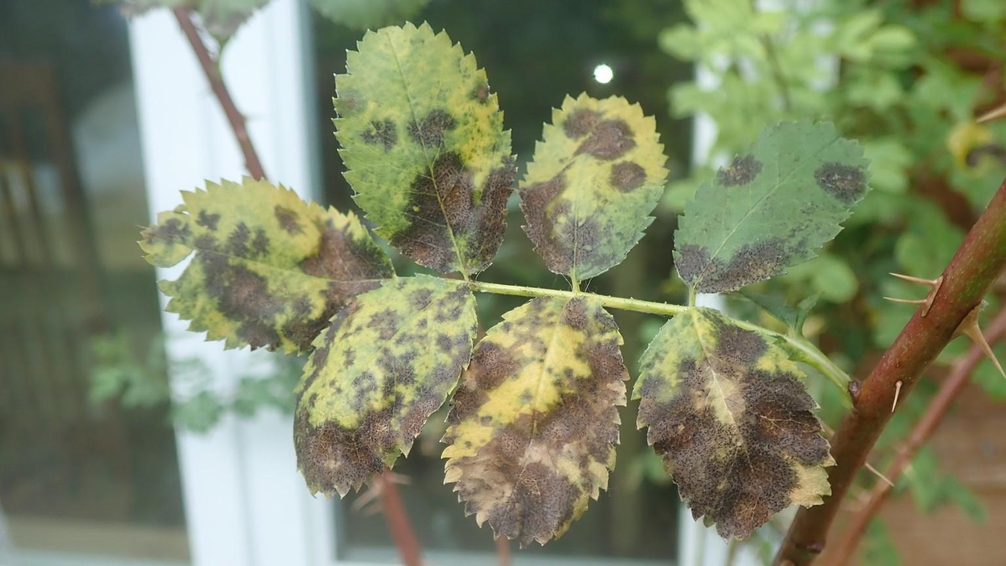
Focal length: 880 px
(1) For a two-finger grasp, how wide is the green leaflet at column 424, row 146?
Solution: 22 millimeters
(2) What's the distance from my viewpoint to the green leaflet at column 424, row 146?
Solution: 119 millimeters
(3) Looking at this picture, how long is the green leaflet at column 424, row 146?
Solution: 35 millimeters
